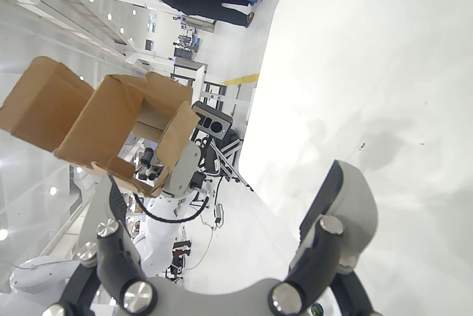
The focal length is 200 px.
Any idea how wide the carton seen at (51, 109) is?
8.1 centimetres
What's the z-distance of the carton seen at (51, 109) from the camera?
About 17.5 centimetres from the camera.
